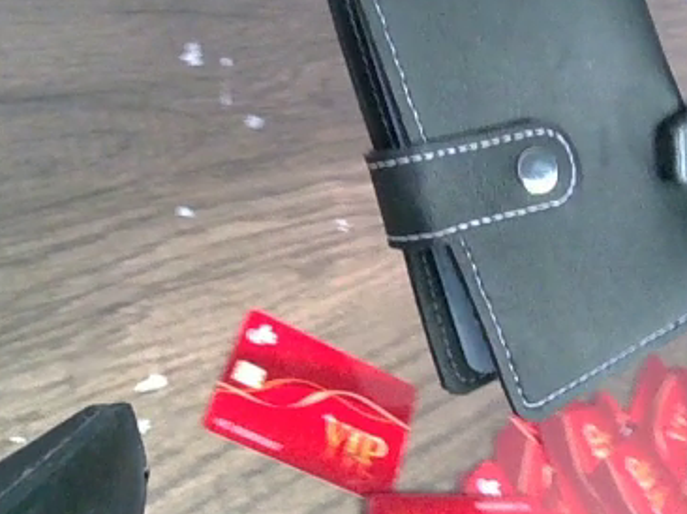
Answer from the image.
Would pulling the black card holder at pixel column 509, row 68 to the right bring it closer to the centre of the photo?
No.
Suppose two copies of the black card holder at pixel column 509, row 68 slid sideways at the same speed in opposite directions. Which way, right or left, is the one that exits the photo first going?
Right.
